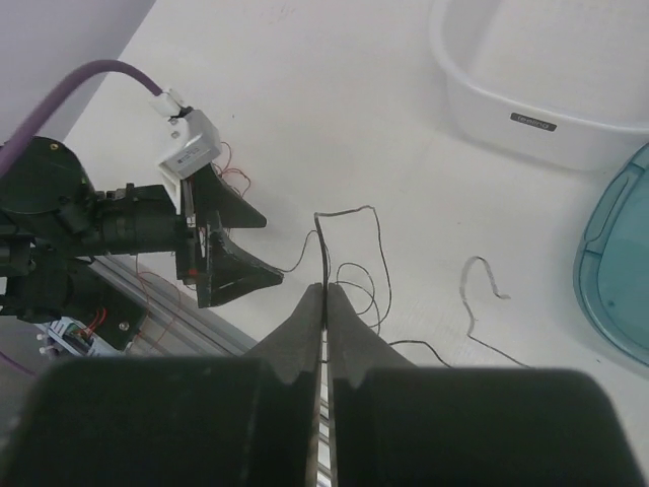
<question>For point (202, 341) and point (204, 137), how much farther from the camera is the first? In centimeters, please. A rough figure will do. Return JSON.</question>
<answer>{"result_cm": 25}</answer>
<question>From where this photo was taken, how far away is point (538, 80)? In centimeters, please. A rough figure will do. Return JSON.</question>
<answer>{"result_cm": 52}</answer>
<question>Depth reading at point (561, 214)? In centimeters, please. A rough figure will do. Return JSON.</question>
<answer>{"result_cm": 48}</answer>
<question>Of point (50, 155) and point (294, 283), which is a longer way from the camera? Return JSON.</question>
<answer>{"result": "point (294, 283)"}</answer>
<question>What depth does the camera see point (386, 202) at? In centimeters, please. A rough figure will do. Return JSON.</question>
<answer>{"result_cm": 53}</answer>
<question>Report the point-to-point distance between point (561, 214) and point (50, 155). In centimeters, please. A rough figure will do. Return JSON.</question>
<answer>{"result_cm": 52}</answer>
